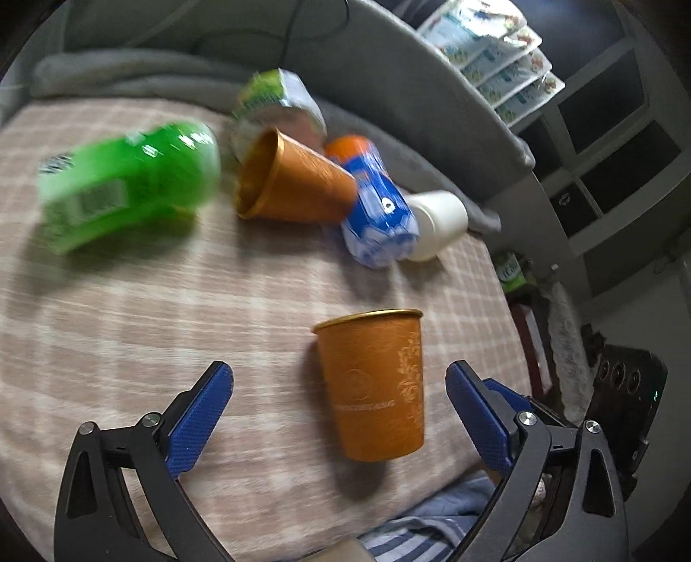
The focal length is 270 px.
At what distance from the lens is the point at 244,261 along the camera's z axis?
18.6 centimetres

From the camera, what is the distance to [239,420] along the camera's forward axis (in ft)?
0.440

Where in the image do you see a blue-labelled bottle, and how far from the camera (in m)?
[378, 215], 0.210 m

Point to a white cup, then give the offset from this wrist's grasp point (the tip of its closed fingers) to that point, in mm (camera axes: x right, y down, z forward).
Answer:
(436, 222), offset (97, -100, 120)

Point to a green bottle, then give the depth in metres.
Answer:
(125, 184), 0.101 metres

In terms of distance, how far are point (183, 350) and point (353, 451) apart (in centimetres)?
11.7

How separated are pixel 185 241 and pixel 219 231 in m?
0.029

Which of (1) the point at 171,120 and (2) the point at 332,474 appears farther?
(1) the point at 171,120

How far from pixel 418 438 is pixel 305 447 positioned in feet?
0.233

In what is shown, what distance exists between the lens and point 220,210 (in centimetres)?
19.1

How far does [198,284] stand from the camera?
15.8 centimetres

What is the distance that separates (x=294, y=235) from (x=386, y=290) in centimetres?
10.4

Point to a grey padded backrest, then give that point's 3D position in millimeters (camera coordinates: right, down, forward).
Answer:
(388, 78), at (63, -274, 265)

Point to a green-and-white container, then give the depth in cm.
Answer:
(276, 108), 16.8 cm

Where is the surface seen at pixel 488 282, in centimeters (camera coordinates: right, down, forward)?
(27.1, -0.9, 43.5)

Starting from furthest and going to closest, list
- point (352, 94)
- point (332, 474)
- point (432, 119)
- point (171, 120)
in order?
point (432, 119), point (352, 94), point (171, 120), point (332, 474)

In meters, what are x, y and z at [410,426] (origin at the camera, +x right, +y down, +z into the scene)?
(0.040, 0.080, 0.135)

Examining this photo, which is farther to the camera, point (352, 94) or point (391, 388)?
point (352, 94)

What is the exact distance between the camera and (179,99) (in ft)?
0.666

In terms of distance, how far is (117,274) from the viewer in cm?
12.3

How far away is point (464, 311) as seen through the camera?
1.099 ft

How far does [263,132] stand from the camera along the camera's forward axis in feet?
0.588
